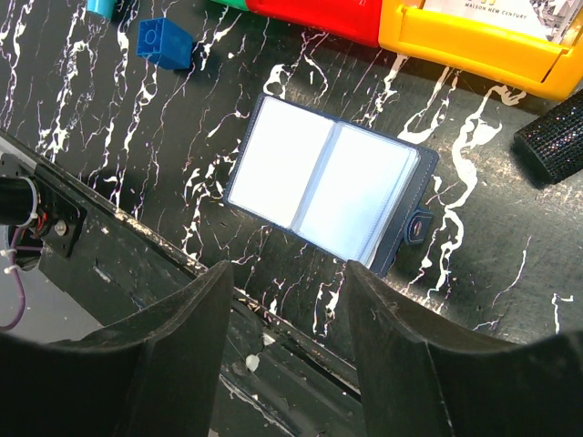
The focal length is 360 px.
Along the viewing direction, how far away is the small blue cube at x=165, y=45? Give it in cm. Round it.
32 centimeters
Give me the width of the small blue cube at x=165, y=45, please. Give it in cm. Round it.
5 centimeters
